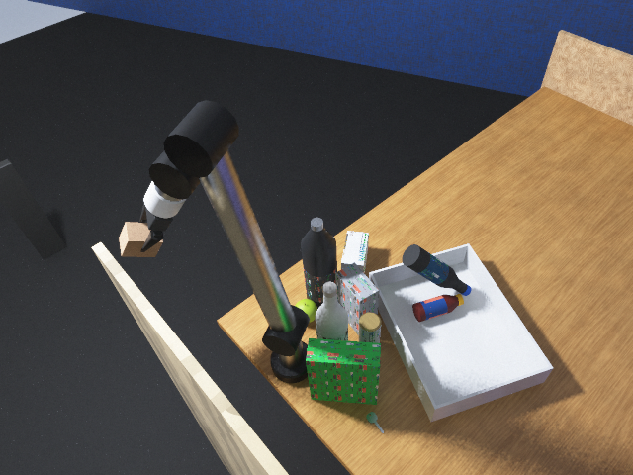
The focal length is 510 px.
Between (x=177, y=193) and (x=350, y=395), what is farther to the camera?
(x=350, y=395)

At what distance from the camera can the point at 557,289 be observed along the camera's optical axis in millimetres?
1389

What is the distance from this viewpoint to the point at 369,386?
1132 millimetres

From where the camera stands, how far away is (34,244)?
8.598 ft

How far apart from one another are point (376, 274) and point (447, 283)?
19.0 centimetres

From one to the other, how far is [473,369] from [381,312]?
0.888ft

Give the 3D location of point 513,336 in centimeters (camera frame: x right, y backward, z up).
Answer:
(50.7, -129.1, -25.5)

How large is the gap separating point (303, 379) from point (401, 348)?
0.835 ft

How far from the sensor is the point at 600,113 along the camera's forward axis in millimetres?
1890

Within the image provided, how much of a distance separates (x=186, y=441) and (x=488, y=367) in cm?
133.4

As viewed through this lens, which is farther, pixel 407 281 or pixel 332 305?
pixel 407 281

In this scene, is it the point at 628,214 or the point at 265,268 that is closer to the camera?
the point at 265,268

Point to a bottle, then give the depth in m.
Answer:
(318, 259), 1.215 m

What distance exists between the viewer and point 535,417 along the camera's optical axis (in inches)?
45.86

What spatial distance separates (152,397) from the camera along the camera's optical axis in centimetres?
217.2

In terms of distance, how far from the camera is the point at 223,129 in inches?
30.12

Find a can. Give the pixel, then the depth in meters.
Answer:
[369,328], 1.189 meters

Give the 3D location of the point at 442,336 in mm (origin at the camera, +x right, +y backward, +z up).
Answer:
(328, -1310, -258)

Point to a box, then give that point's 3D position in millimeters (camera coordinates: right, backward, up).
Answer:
(355, 249), at (110, -1422, -35)

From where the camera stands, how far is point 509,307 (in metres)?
1.274
